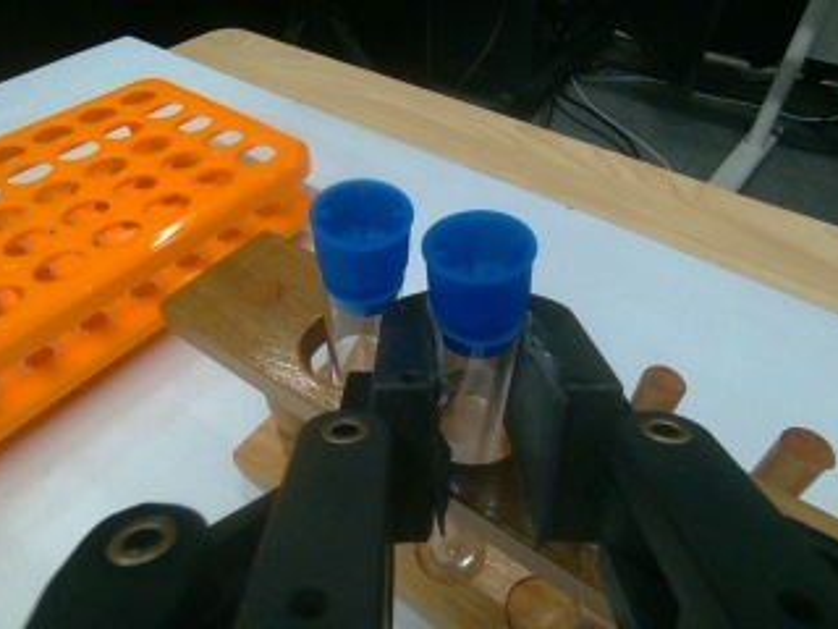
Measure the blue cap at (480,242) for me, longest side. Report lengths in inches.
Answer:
~0.7 in
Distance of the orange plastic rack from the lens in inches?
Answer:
~8.3 in
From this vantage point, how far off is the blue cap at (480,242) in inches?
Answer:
~2.8 in
